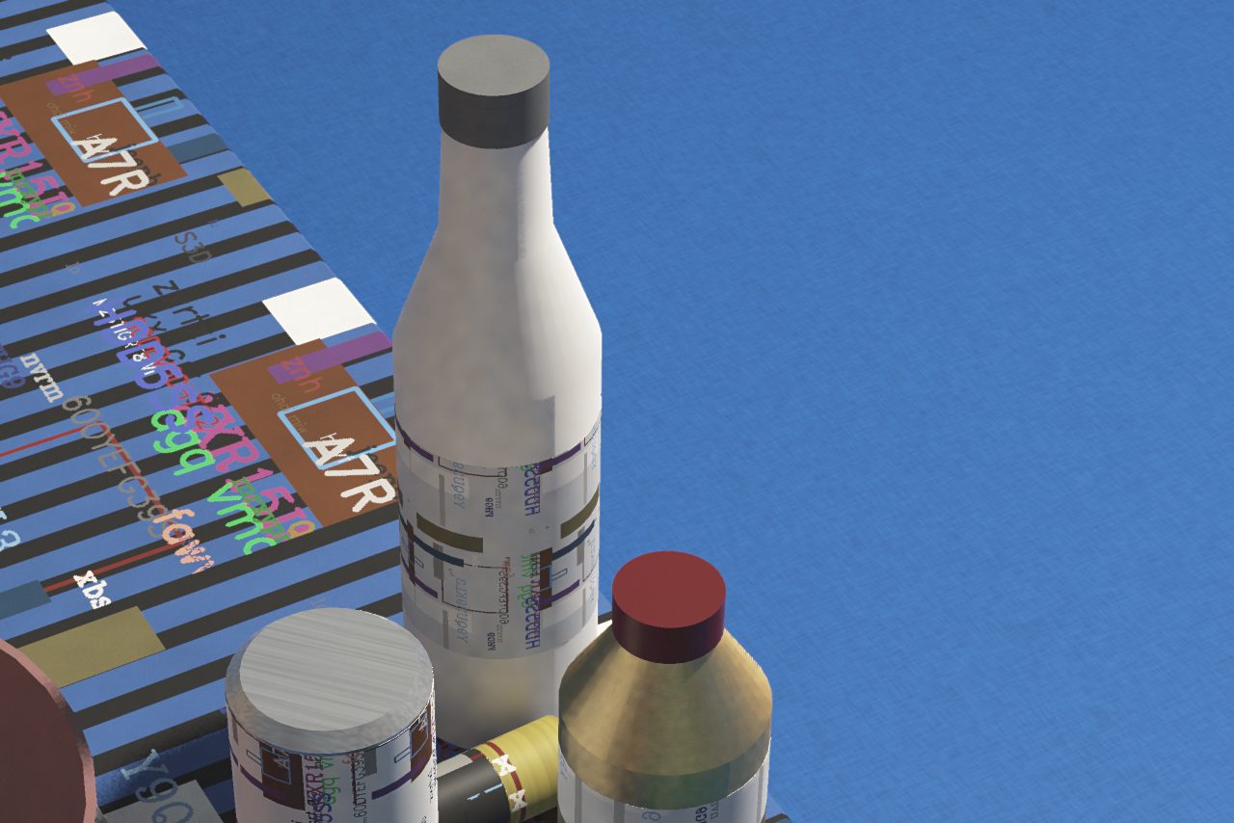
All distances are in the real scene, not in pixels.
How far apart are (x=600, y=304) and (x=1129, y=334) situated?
15.73 inches

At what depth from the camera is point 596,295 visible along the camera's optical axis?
93.23 inches

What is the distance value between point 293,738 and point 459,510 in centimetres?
13.6

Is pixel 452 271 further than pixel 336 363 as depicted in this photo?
No

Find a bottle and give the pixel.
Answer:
[664, 706]

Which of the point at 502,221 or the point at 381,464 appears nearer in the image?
the point at 502,221

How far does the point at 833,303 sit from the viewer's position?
7.759 feet

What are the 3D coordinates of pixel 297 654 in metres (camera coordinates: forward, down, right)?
(0.794, 0.062, -0.082)

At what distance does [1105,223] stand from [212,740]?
1598 mm

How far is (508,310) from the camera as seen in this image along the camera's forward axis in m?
0.858

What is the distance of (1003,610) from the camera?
210.2 centimetres

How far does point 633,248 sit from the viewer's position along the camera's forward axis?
2.416m

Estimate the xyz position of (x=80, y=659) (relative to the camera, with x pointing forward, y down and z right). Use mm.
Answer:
(984, 79, -170)

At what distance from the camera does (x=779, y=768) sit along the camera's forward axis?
1.985 metres

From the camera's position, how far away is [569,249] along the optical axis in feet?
7.918

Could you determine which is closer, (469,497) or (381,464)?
(469,497)

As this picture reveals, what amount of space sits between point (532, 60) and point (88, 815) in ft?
0.790

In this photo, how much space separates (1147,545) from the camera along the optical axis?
215.5 centimetres
